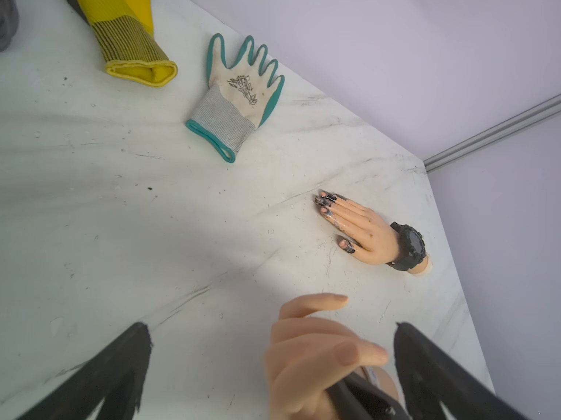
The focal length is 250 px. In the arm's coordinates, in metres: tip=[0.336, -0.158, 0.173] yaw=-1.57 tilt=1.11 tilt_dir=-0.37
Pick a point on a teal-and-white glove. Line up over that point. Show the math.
Teal-and-white glove: at (240, 101)
Going straight down, the gripper lands at: (162, 343)
Gap right in the image ≈ 0.034 m
Gap up in the image ≈ 0.275 m
Image right, in the arm's axes = (cos(yaw), sin(yaw)) = (cos(-1.57), sin(-1.57)) = (0.001, -1.000)
Image up, in the arm's axes = (-sin(yaw), cos(yaw)) = (1.000, 0.001)
Move = gap right · image right + gap up · image up = 0.034 · (0.001, -1.000) + 0.275 · (1.000, 0.001) = (0.275, -0.034) m
Target = tip + move = (0.336, -0.158) + (0.275, -0.034) = (0.611, -0.192) m
Length of the move = √(0.275² + (-0.034)²) = 0.277 m
Lined up before moving (within 0.02 m)? 0.277 ≥ 0.02, so no
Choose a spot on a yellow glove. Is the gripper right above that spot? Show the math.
Yellow glove: at (115, 3)
Going straight down, the gripper lands at: (162, 343)
Gap right in the image ≈ -0.122 m
Gap up in the image ≈ 0.285 m
Image right, in the arm's axes = (cos(yaw), sin(yaw)) = (cos(-1.57), sin(-1.57)) = (0.001, -1.000)
Image up, in the arm's axes = (-sin(yaw), cos(yaw)) = (1.000, 0.001)
Move = gap right · image right + gap up · image up = -0.122 · (0.001, -1.000) + 0.285 · (1.000, 0.001) = (0.285, 0.122) m
Target = tip + move = (0.336, -0.158) + (0.285, 0.122) = (0.621, -0.036) m
Length of the move = √(0.285² + 0.122²) = 0.310 m
Lined up (within 0.02 m)? 0.310 ≥ 0.02, so no
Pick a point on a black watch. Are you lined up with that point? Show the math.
Black watch: at (413, 251)
Going straight down, the gripper lands at: (162, 343)
Gap right in the image ≈ 0.337 m
Gap up in the image ≈ 0.123 m
Image right, in the arm's axes = (cos(yaw), sin(yaw)) = (cos(-1.57), sin(-1.57)) = (0.001, -1.000)
Image up, in the arm's axes = (-sin(yaw), cos(yaw)) = (1.000, 0.001)
Move = gap right · image right + gap up · image up = 0.337 · (0.001, -1.000) + 0.123 · (1.000, 0.001) = (0.123, -0.337) m
Target = tip + move = (0.336, -0.158) + (0.123, -0.337) = (0.459, -0.495) m
Length of the move = √(0.123² + (-0.337)²) = 0.359 m
Lined up (within 0.02 m)? 0.359 ≥ 0.02, so no
